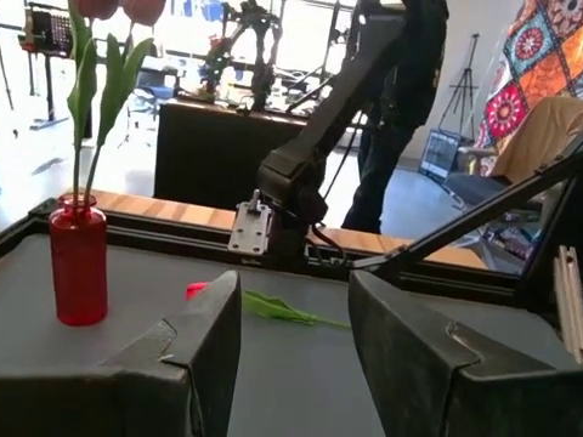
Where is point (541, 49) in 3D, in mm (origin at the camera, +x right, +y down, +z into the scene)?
(1714, -1169, 2848)

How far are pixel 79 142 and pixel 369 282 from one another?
28.9 cm

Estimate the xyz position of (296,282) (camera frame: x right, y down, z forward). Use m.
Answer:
(0.006, 0.088, 0.547)

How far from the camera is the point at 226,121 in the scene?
1611 mm

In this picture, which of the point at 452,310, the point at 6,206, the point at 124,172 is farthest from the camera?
the point at 124,172

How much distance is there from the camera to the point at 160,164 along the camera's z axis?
1.692 meters

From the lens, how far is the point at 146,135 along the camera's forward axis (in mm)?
3659

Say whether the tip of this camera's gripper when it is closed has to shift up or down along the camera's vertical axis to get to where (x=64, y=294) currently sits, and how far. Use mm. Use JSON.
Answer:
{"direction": "down", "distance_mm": 56}

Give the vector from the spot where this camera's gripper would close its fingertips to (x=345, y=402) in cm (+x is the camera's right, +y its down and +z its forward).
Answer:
(4.9, 15.1, 25.8)

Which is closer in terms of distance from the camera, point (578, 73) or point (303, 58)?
point (578, 73)

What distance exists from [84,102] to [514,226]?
3106mm

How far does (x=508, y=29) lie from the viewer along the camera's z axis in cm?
310.2

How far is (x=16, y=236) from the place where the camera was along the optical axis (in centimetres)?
49.0

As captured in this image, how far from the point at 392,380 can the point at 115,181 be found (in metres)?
3.069

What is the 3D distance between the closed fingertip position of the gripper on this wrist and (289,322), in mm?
367

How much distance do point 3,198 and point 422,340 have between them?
3.021 metres

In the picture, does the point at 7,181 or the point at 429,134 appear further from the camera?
the point at 429,134

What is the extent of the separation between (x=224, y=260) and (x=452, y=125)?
3.914 m

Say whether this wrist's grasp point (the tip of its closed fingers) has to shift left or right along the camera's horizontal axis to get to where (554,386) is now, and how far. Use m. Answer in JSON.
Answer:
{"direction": "right", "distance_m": 0.026}

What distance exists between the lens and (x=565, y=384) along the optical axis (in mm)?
41

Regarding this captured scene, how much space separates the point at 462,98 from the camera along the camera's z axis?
152.65 inches

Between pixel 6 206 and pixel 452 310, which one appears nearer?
pixel 452 310

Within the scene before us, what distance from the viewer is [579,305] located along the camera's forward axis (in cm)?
53.1

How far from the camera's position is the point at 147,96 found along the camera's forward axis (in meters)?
3.602

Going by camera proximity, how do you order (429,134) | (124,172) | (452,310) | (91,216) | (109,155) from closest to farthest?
(91,216) < (452,310) < (124,172) < (109,155) < (429,134)

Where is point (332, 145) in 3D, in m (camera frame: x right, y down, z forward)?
(0.053, -0.098, 0.532)

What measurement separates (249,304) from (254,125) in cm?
124.8
